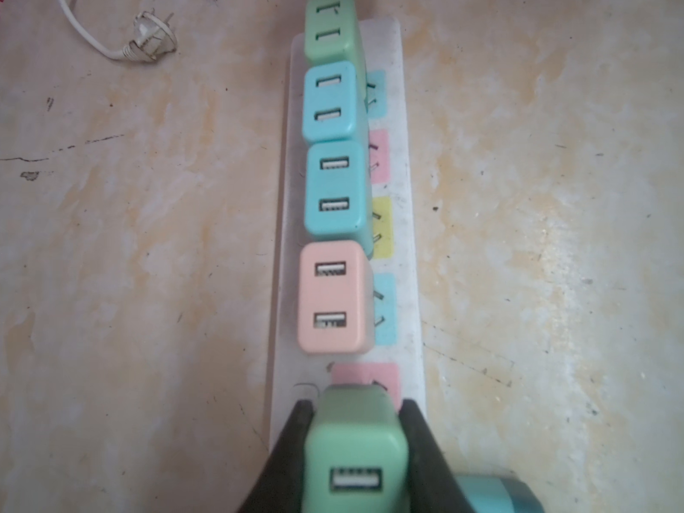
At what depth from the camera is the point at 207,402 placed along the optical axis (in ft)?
0.619

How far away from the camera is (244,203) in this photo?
219 mm

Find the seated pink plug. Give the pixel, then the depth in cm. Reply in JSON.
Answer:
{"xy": [335, 297], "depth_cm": 10.8}

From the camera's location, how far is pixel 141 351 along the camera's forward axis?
0.208m

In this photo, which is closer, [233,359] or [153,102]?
[233,359]

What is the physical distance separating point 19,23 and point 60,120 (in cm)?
18.2

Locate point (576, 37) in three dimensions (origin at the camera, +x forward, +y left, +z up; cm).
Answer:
(19.2, -16.3, 14.3)

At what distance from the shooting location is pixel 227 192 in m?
0.226

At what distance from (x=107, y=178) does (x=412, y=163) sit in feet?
0.846

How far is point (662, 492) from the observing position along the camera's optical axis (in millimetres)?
128

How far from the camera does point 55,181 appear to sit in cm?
27.2

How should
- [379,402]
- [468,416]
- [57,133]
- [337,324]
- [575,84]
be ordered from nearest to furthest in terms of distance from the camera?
[379,402] < [337,324] < [468,416] < [575,84] < [57,133]

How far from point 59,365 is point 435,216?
0.287 m

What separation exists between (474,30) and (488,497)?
0.903 feet

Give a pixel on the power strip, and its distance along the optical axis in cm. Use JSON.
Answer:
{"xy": [401, 133], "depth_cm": 17.3}

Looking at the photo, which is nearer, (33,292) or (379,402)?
(379,402)

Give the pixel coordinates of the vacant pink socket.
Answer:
[379,377]

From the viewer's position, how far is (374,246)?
0.157m

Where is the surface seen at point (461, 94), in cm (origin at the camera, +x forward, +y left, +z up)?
(20.1, -8.6, 10.8)

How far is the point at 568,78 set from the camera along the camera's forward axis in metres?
0.186

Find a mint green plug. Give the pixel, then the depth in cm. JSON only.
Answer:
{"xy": [355, 443], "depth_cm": 7.0}
